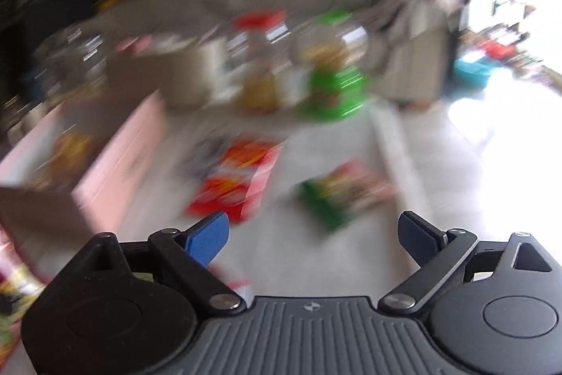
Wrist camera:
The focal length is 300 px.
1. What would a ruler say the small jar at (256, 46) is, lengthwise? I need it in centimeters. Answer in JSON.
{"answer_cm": 14.8}
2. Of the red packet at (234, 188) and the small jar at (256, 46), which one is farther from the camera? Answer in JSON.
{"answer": "small jar"}
